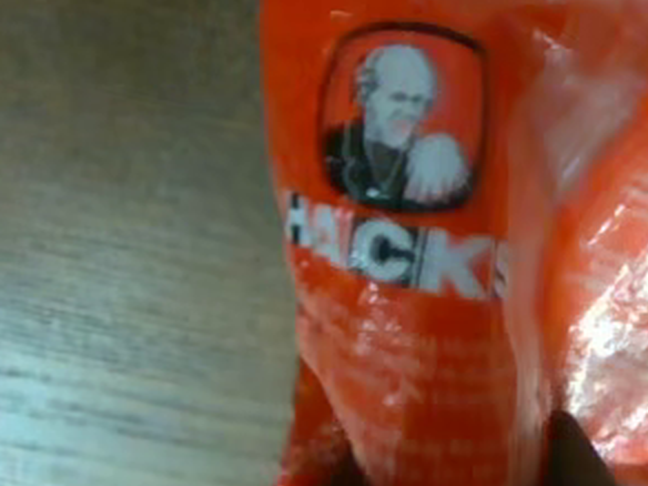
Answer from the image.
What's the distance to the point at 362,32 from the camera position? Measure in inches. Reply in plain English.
The distance between the camera and the point at 362,32 comes out to 3.6 inches.
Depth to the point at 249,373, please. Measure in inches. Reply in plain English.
The camera sees the point at 249,373 at a depth of 6.9 inches.
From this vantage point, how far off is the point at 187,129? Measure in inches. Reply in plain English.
Seen from the camera, the point at 187,129 lies at a depth of 6.1 inches.
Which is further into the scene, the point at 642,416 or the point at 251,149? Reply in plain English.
Comparing the point at 642,416 with the point at 251,149, the object at greater depth is the point at 251,149.
